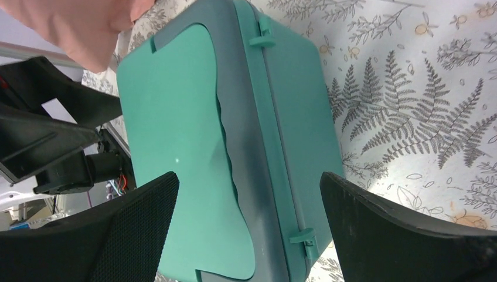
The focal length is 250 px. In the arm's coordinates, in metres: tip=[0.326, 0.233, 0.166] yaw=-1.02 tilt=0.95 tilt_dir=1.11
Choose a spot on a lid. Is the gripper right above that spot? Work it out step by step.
Lid: at (176, 135)
Going straight down, the gripper lands at: (259, 172)
Error right in the picture ≈ -0.072 m
Error up in the picture ≈ 0.020 m
Picture right, in the arm's axes = (cos(yaw), sin(yaw)) = (cos(-1.02), sin(-1.02)) = (0.523, -0.852)
Picture up, in the arm's axes = (-sin(yaw), cos(yaw)) = (0.852, 0.523)
Move = error right × picture right + error up × picture up = -0.072 × (0.523, -0.852) + 0.020 × (0.852, 0.523) = (-0.021, 0.072) m
Goal = tip + move = (0.326, 0.233) + (-0.021, 0.072) = (0.305, 0.305) m
Distance to move = √((-0.021)² + 0.072²) = 0.075 m
Lined up (within 0.02 m)? 0.075 ≥ 0.02, so no
